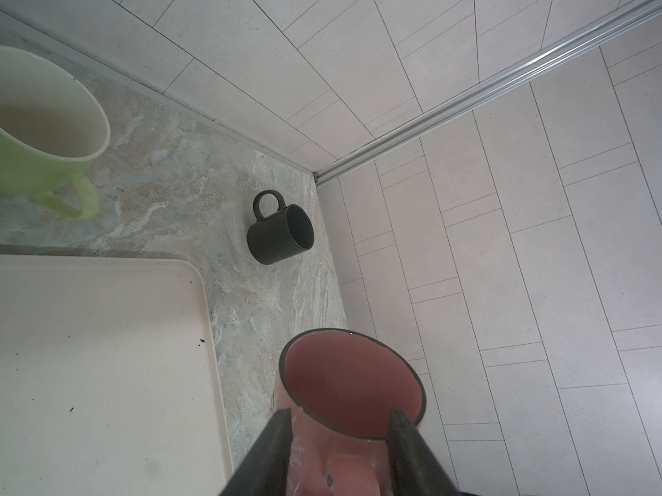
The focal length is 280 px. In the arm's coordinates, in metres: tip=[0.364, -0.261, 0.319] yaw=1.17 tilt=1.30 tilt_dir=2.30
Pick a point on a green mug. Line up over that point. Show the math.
Green mug: at (10, 102)
Going straight down, the gripper lands at: (24, 450)
Offset right in the picture ≈ -0.133 m
Offset up in the picture ≈ 0.226 m
Picture right, in the arm's axes = (cos(yaw), sin(yaw)) = (cos(1.17), sin(1.17)) = (0.390, 0.921)
Picture up, in the arm's axes = (-sin(yaw), cos(yaw)) = (-0.921, 0.390)
Move = offset right * picture right + offset up * picture up = -0.133 * (0.390, 0.921) + 0.226 * (-0.921, 0.390) = (-0.260, -0.034) m
Target = tip + move = (0.364, -0.261) + (-0.260, -0.034) = (0.104, -0.295) m
Distance to move = sqrt((-0.260)^2 + (-0.034)^2) = 0.262 m
Lined up already (within 0.02 m)? 0.262 >= 0.02, so no
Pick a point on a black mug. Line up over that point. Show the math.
Black mug: at (280, 236)
Going straight down, the gripper lands at: (24, 450)
Offset right in the picture ≈ 0.172 m
Offset up in the picture ≈ 0.296 m
Picture right, in the arm's axes = (cos(yaw), sin(yaw)) = (cos(1.17), sin(1.17)) = (0.390, 0.921)
Picture up, in the arm's axes = (-sin(yaw), cos(yaw)) = (-0.921, 0.390)
Move = offset right * picture right + offset up * picture up = 0.172 * (0.390, 0.921) + 0.296 * (-0.921, 0.390) = (-0.206, 0.274) m
Target = tip + move = (0.364, -0.261) + (-0.206, 0.274) = (0.158, 0.013) m
Distance to move = sqrt((-0.206)^2 + 0.274^2) = 0.343 m
Lined up already (within 0.02 m)? 0.343 >= 0.02, so no
